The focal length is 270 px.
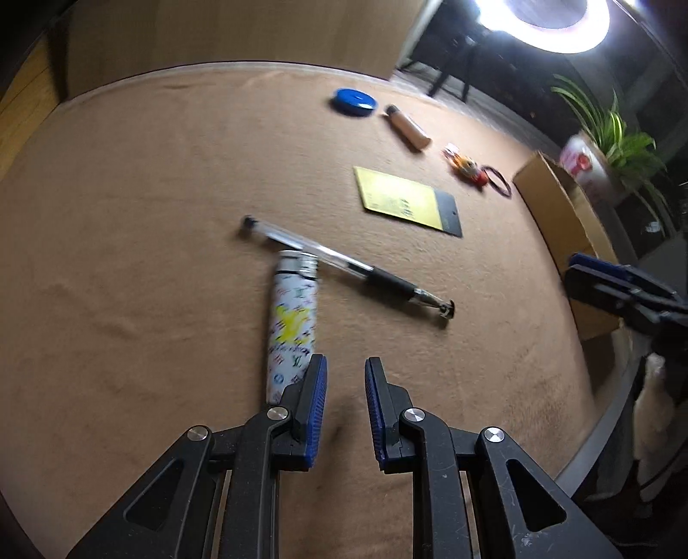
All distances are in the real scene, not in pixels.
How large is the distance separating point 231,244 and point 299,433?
0.376 ft

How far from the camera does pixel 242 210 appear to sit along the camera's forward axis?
6.12 inches

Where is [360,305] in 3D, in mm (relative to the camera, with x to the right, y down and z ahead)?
(9, 7, 156)

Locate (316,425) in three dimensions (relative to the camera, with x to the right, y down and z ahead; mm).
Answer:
(-10, 46, 83)

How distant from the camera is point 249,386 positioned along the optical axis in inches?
4.71

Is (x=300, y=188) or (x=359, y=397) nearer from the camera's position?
(x=359, y=397)

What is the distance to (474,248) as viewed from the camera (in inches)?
8.27

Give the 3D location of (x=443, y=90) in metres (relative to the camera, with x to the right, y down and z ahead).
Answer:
(0.205, -0.425, 0.408)

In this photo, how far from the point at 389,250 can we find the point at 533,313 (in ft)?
0.532

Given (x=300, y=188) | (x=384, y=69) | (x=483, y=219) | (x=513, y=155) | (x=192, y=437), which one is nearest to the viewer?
(x=192, y=437)

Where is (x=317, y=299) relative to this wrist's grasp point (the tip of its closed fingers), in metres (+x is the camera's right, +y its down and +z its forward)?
(-0.016, -0.031, 0.018)

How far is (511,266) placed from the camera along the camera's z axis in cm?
22.1

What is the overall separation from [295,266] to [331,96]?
0.238 metres

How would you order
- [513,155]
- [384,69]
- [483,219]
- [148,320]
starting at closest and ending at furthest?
[148,320]
[483,219]
[384,69]
[513,155]

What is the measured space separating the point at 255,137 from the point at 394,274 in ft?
0.523

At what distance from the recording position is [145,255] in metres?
0.124

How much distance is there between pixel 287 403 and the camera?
0.089 m

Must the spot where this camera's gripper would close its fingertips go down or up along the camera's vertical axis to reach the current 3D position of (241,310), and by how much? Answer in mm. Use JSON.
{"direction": "up", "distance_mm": 26}

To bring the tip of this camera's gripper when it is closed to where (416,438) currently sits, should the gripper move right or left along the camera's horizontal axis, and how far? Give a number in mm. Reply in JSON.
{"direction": "right", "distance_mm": 22}

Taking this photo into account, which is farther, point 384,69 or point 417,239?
point 384,69

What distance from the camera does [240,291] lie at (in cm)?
13.6

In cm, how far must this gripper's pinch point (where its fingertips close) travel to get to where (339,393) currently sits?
1.8

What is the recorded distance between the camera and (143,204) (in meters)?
0.134

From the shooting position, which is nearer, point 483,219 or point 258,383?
point 258,383

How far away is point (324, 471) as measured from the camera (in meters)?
0.113

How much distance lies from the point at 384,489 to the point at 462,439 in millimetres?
80

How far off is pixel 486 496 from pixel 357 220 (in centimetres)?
17.1
